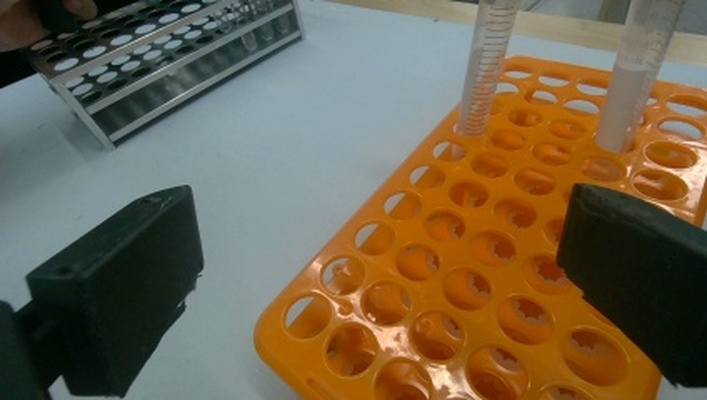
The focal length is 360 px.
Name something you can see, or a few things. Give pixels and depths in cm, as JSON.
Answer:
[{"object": "metal rack", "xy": [167, 59], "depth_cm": 33.8}, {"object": "orange rack", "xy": [467, 274], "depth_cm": 14.7}]

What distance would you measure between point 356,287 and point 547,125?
13.6cm

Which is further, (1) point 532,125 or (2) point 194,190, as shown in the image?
(2) point 194,190

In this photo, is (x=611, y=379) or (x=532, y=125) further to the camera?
(x=532, y=125)

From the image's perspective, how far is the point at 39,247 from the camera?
0.259 meters

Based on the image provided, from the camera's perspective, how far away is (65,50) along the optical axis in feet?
1.021

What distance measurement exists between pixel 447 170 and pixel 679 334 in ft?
0.417

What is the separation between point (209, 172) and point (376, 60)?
198 mm

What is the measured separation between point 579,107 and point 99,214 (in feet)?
1.106

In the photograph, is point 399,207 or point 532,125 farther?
point 532,125

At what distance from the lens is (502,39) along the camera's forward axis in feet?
0.526

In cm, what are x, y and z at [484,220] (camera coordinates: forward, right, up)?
(16.0, 5.8, -0.9)

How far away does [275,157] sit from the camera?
288 millimetres

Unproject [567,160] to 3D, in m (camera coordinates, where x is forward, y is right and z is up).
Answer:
(0.177, 0.106, 0.019)

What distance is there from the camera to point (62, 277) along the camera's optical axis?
0.052 meters

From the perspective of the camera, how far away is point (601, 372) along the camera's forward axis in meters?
0.115

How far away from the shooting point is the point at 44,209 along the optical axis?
28.8cm

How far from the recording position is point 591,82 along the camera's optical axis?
0.717ft
